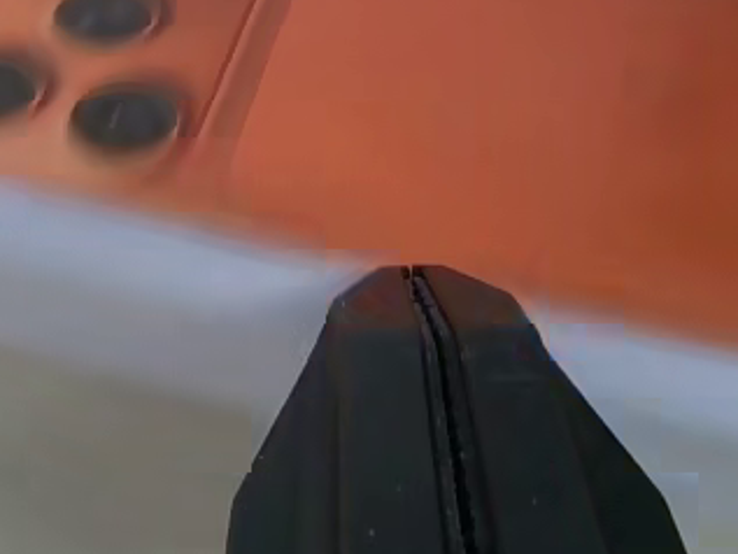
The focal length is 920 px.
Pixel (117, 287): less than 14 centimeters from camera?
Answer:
Yes
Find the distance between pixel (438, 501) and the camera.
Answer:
Approx. 6.3 centimeters
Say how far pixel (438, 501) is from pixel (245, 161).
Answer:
Approx. 5.9 centimeters
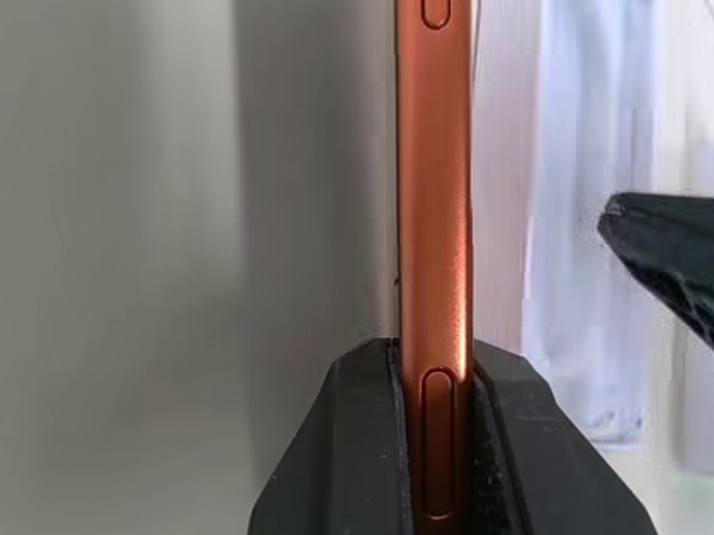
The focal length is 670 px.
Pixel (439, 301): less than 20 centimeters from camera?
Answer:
Yes
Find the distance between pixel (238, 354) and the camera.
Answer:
Approx. 11.6 centimeters
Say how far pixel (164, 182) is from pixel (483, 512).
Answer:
Approx. 6.9 centimeters
